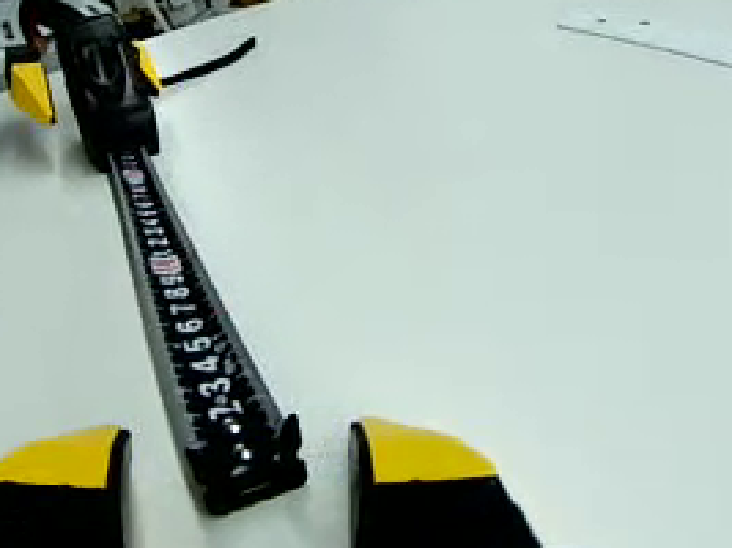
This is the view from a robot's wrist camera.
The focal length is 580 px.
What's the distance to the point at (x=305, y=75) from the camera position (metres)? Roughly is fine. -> Close to 0.39 metres.
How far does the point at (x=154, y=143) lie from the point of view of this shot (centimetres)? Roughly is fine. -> About 30 centimetres from the camera.
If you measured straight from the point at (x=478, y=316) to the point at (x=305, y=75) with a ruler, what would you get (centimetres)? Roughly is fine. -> About 28 centimetres apart.
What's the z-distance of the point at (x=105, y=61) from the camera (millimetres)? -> Looks like 278 millimetres.
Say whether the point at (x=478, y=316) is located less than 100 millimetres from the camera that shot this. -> No
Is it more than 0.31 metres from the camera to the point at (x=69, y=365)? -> No
